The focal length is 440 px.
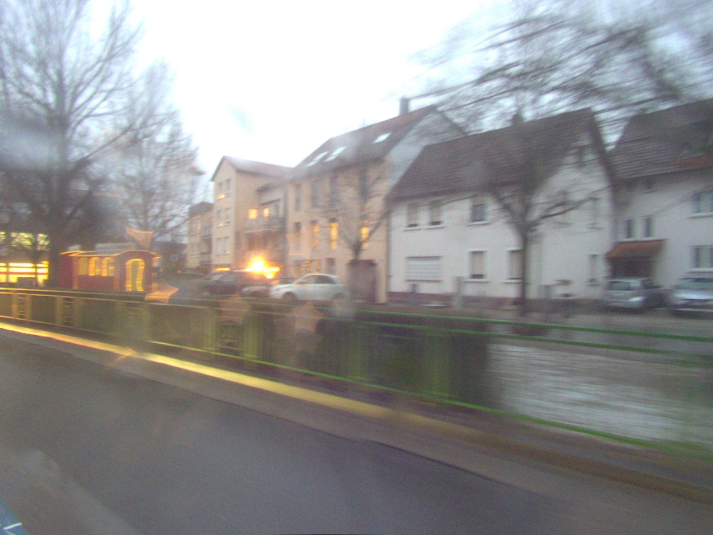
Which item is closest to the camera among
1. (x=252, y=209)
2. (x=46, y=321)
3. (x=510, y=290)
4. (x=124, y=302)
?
(x=124, y=302)

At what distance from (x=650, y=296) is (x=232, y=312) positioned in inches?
787

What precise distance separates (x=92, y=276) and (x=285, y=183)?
1990cm

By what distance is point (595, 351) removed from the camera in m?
8.74

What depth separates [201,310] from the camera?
7.29 meters

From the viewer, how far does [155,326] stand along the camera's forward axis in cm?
806

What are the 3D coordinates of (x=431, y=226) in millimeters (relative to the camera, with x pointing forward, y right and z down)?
(25656, 4199, -2288)

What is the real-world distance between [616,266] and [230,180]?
106 ft

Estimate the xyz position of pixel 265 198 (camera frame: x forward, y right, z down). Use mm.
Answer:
(41109, -8540, -6293)

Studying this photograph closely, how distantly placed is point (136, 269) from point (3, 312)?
181 inches

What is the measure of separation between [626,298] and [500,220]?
6447mm

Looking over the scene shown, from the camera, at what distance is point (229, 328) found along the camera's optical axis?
266 inches

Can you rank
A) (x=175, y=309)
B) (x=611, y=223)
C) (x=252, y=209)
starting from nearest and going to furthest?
(x=175, y=309) < (x=611, y=223) < (x=252, y=209)

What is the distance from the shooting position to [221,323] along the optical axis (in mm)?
6954

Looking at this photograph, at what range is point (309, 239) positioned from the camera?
32.8 m

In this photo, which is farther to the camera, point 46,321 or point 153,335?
point 46,321

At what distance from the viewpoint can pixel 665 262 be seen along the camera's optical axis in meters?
24.3

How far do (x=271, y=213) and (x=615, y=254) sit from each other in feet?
88.2

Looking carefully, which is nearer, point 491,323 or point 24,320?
point 491,323

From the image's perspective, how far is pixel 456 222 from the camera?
24.6m

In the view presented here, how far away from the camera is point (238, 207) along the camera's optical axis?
4070 centimetres

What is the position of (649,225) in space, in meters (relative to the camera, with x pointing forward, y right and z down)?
(25.22, 15.85, -2.24)

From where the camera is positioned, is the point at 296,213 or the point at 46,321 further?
the point at 296,213
